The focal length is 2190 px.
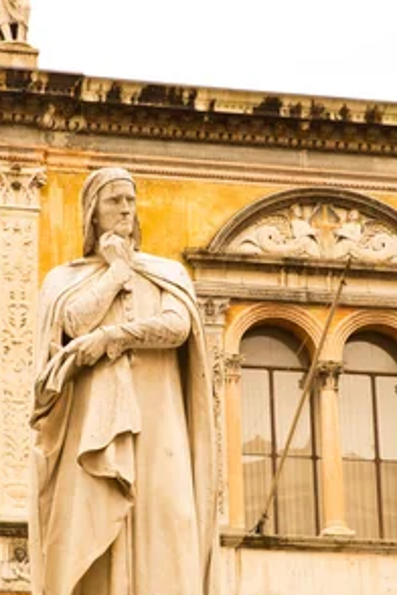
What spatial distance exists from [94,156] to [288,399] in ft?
10.9

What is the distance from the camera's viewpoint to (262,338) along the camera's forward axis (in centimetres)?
2343

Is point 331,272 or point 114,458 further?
point 331,272

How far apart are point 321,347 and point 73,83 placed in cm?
381

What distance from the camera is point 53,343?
8099mm

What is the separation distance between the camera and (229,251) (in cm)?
2335

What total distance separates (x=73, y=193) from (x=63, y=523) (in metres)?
15.5

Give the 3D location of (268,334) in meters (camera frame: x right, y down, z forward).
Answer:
(0.75, 0.40, 23.47)

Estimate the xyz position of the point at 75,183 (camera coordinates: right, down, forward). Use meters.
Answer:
(-1.30, -1.21, 23.19)

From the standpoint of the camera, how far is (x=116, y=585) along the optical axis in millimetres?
7662

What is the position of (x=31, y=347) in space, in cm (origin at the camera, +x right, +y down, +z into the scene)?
(-172, 51, 2243)

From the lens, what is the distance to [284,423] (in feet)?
75.7

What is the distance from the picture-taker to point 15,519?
21.5 metres

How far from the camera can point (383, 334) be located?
23713mm

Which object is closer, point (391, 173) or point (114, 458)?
point (114, 458)

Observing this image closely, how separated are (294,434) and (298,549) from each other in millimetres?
1370

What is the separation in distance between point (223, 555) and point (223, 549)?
0.28 metres

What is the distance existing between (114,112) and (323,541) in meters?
5.10

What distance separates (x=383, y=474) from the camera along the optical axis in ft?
75.8

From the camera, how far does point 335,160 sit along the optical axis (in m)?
24.2

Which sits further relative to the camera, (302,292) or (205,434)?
(302,292)
